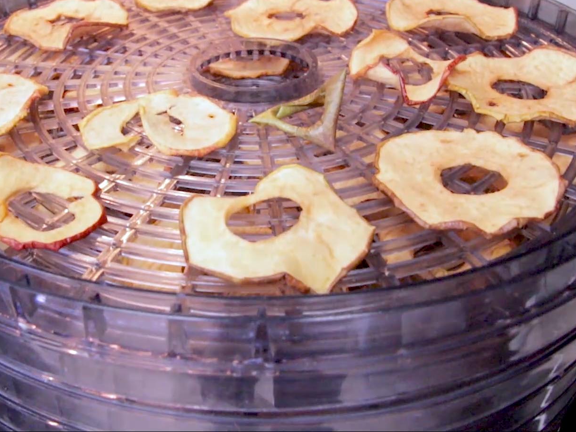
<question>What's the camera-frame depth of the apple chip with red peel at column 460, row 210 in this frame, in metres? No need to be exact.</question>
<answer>0.36 m</answer>
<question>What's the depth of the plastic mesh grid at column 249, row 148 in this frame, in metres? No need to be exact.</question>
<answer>0.41 m</answer>
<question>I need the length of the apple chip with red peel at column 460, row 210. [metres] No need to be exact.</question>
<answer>0.08 m</answer>
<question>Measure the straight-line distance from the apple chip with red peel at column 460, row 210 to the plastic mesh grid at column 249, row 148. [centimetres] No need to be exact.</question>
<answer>10 cm</answer>
